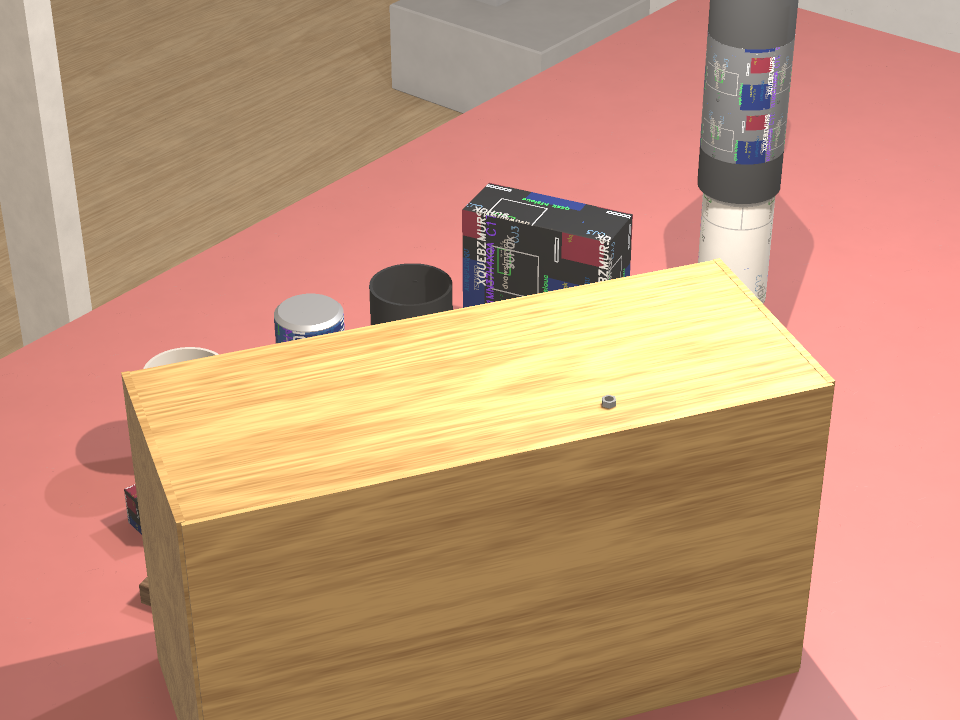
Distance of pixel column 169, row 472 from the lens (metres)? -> 1.28 meters or so.
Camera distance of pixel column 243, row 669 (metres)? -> Roughly 1.31 meters.
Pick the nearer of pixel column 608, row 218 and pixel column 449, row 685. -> The closer one is pixel column 449, row 685.
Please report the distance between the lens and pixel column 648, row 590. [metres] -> It's about 1.41 meters away.
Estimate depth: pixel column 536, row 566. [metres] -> Approximately 1.36 meters.
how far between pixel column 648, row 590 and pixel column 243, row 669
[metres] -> I'd say 0.31 meters.
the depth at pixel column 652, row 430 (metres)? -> That's 1.33 meters.
